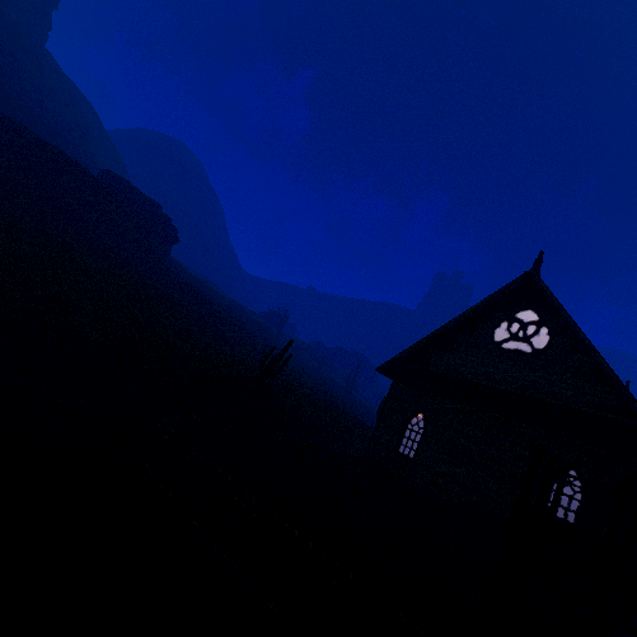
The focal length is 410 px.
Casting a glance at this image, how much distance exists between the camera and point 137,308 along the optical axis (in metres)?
22.0

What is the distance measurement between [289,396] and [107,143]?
65.0m

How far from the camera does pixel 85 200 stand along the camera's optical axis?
34.2 meters

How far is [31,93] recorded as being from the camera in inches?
2005

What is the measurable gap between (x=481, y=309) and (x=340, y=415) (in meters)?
14.3

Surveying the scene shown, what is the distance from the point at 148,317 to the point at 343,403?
1151 inches

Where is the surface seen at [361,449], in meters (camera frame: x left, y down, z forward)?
(-2.86, 8.33, 25.10)

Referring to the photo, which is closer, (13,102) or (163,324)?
(163,324)

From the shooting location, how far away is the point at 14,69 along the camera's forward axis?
164ft

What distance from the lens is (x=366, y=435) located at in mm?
27191

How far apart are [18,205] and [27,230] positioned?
15.6 ft

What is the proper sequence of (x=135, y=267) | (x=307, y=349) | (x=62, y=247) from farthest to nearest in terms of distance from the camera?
(x=307, y=349) > (x=135, y=267) > (x=62, y=247)

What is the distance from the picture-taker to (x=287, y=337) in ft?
235

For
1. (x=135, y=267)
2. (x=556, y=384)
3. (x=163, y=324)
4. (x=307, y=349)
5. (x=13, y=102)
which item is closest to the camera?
(x=556, y=384)

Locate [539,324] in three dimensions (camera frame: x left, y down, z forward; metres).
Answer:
(-8.27, 0.31, 14.58)

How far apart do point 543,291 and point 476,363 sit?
3.67 metres

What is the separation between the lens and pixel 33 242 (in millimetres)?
21174

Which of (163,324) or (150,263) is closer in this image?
(163,324)

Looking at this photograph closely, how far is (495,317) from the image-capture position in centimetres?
1617

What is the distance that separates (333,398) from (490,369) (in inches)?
1016

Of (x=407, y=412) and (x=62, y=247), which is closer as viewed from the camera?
(x=407, y=412)

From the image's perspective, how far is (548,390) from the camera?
13455mm

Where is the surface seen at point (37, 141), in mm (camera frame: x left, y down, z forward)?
(21989, -13792, 34081)
